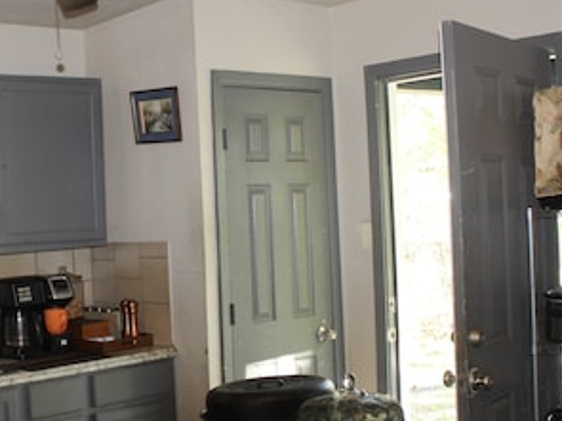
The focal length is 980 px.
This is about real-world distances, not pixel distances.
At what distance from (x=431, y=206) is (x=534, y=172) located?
8.22ft

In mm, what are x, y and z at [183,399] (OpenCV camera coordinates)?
(-465, 901, 4649)

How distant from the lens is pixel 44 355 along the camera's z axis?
459 centimetres

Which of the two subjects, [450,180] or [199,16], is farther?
[199,16]

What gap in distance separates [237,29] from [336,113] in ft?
2.38

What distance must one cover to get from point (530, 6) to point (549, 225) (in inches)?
36.5

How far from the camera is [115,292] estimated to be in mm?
5000

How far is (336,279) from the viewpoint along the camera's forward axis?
4.96 m

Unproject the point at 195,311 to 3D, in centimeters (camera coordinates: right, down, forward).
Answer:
(-40, 47, 451)

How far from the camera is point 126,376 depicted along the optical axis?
4.53 m

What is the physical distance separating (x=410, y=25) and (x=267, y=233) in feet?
3.88

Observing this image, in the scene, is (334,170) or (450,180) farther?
(334,170)

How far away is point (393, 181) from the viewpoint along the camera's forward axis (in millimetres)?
4807

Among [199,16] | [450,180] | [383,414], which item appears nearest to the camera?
[383,414]

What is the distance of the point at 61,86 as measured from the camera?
15.7ft

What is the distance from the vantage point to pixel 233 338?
4.52 metres

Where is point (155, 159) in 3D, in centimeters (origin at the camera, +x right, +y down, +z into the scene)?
(-61, -25, 468)

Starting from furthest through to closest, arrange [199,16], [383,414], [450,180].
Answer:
[199,16], [450,180], [383,414]

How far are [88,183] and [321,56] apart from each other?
4.38 ft

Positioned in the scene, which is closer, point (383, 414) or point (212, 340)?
point (383, 414)

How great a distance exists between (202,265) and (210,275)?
6 cm

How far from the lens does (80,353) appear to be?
462 centimetres

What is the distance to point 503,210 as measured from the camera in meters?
3.74
